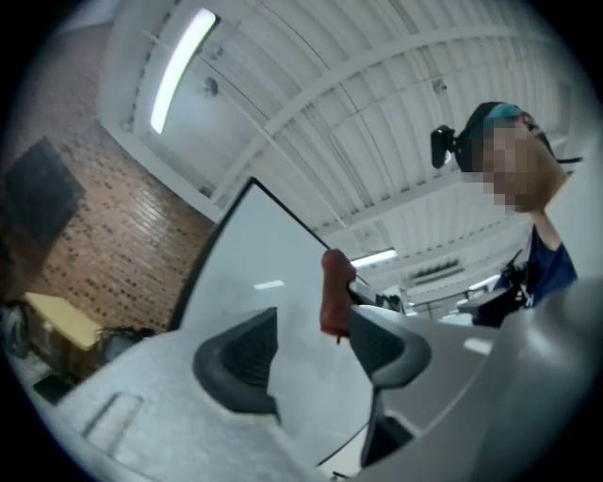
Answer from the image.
Compare the depth of the spot at pixel (x=325, y=372) and the cloth at (x=336, y=291). Which is farther?
=> the spot at pixel (x=325, y=372)
Next: depth of the spot at pixel (x=399, y=240) minus depth of the spot at pixel (x=371, y=164). Roughly is fine.
=> 3 feet
In this image, which is closer: the spot at pixel (x=375, y=200) or the spot at pixel (x=340, y=241)?
=> the spot at pixel (x=375, y=200)
i need the depth for the spot at pixel (x=404, y=222)
Roughly is fine.
=> 6 feet
